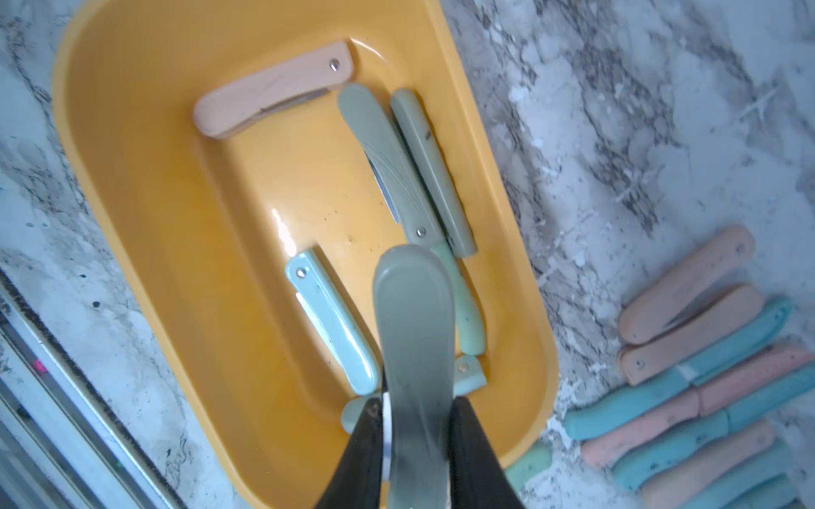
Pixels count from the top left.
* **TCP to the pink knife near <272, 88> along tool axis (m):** 0.13
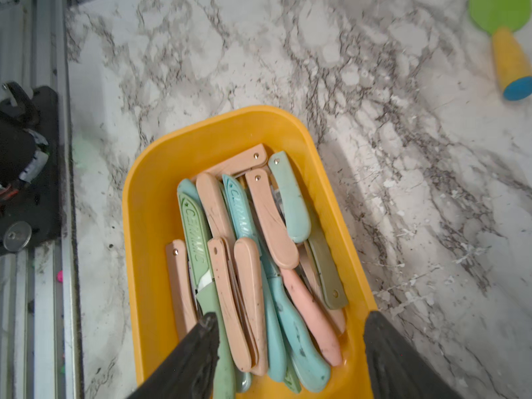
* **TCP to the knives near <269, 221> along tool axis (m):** 0.11
